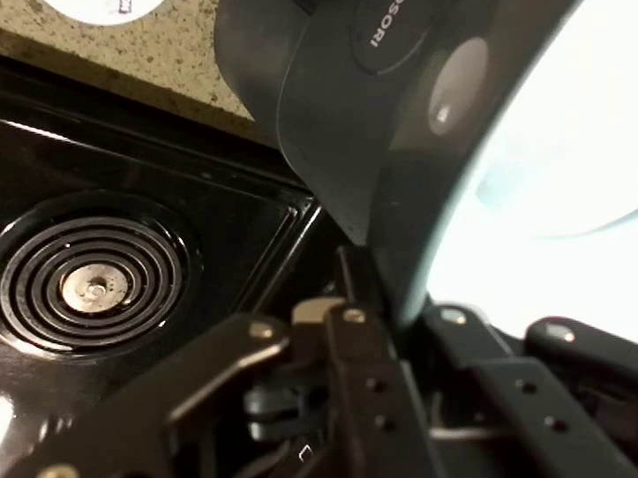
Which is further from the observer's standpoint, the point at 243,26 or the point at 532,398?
the point at 243,26

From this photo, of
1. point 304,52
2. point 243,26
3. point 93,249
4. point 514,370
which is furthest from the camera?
point 93,249

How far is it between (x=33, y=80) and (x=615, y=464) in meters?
0.464

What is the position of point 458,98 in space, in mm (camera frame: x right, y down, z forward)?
(26, -26, 123)

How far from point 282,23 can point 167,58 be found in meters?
0.155

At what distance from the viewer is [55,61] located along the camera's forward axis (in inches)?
18.55

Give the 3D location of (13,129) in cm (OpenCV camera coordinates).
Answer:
(-21.5, -7.7, 43.6)

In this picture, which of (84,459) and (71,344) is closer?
(84,459)

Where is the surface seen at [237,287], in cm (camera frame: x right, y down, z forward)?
(-7.7, 4.5, 60.4)

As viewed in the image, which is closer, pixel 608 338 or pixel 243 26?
pixel 608 338

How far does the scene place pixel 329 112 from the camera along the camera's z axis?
0.343 metres

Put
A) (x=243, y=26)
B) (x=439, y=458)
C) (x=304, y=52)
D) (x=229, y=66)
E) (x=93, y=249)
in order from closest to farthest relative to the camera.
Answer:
(x=439, y=458)
(x=304, y=52)
(x=243, y=26)
(x=229, y=66)
(x=93, y=249)

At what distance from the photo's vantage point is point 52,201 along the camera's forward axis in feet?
1.570

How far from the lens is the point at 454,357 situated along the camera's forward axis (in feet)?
0.391

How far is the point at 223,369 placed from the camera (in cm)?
10.8

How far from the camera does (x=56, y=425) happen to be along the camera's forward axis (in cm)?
63.2

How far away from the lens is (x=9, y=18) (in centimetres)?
44.1

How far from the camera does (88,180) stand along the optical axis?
482 millimetres

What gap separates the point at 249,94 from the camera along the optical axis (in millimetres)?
451

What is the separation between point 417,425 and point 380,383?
0.035 ft

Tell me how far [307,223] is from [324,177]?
0.711 feet

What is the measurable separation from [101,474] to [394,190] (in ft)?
0.282
